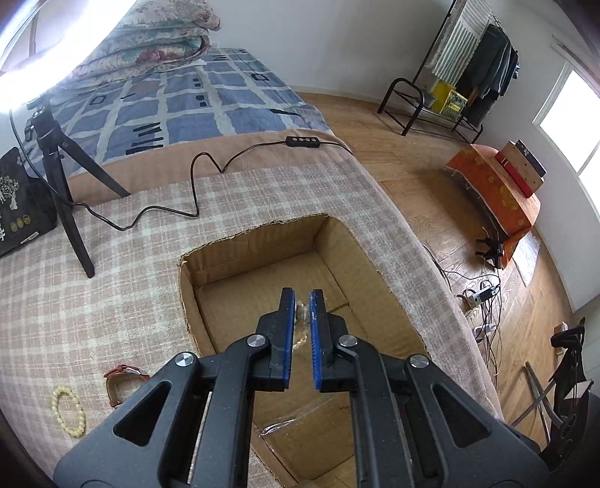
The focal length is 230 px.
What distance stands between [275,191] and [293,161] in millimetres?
85

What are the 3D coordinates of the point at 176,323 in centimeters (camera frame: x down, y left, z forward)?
(8.7, 12.6, 20.0)

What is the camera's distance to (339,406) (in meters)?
0.184

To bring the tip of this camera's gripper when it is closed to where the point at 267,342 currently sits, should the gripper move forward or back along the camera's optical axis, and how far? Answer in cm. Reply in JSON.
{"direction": "back", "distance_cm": 5.2}

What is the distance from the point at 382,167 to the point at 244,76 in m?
0.787

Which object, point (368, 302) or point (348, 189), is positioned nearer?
point (368, 302)

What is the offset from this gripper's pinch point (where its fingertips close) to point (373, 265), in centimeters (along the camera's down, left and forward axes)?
(-0.6, -7.3, 9.2)

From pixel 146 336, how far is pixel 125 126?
476 millimetres

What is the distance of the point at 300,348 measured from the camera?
21.5 cm

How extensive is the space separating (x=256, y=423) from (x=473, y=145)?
1.697m

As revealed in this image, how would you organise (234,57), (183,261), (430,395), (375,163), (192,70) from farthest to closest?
(375,163), (234,57), (192,70), (183,261), (430,395)

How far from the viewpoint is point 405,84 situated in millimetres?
1463

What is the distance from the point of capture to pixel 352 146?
3.724 ft

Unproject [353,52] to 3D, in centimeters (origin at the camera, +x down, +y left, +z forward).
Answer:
(-133.9, -38.1, 125.2)

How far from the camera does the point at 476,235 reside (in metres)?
1.033

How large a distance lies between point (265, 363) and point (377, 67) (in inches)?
80.91

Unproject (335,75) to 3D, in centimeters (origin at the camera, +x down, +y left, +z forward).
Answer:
(-119.9, -25.7, 140.5)

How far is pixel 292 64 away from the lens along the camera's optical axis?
1.222 metres

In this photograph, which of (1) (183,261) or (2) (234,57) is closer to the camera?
(1) (183,261)

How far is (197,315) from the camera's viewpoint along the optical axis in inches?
7.33

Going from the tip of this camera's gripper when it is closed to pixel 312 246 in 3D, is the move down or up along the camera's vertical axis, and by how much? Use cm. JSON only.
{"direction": "up", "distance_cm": 2.3}

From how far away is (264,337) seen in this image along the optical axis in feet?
0.265

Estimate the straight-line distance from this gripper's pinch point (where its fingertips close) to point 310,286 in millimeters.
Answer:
125

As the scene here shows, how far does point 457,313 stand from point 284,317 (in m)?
0.322

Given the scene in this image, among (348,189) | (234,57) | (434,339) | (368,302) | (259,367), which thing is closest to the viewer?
(259,367)

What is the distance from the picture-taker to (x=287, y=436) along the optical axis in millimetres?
158

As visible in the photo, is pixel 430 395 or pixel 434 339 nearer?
pixel 430 395
